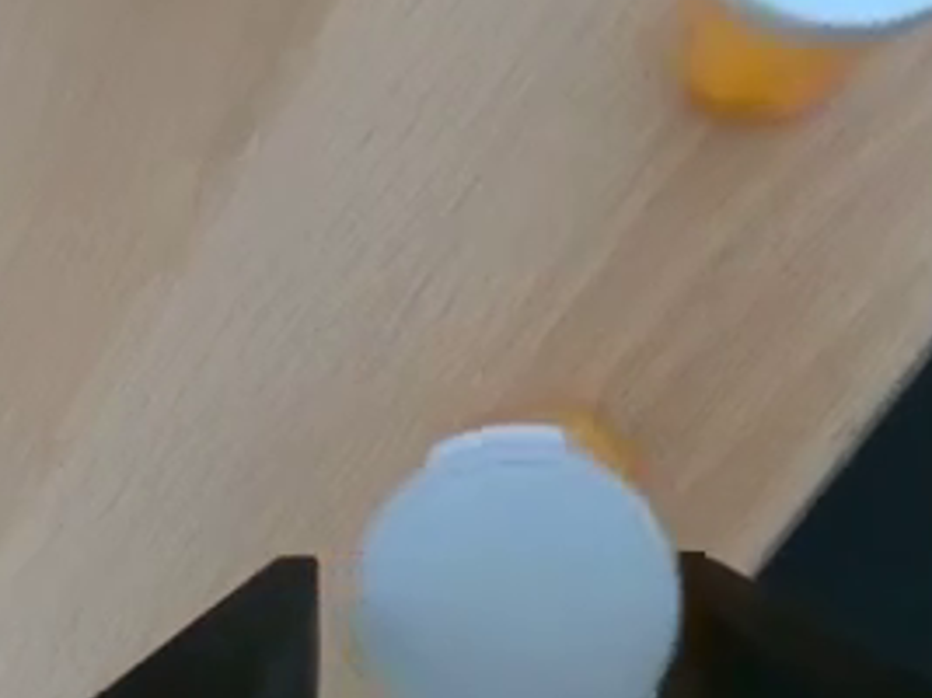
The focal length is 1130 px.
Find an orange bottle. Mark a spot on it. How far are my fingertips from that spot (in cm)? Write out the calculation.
Where the fingertips would meet: pixel (484, 594), depth ≈ 10.9 cm
Orange bottle: pixel (518, 591), depth ≈ 8.9 cm
Forward = object depth - fingertip depth = 8.9 - 10.9 = -2.0 cm
Right of the fingertips ≈ 0.1 cm
Down from the fingertips ≈ -0.4 cm
Distance = √(forward² + right² + down²) = √((-2.0)² + 0.1² + (-0.4)²) = 2.0 cm
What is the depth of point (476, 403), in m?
0.152
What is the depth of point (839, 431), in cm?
14.3
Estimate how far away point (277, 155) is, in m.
0.155
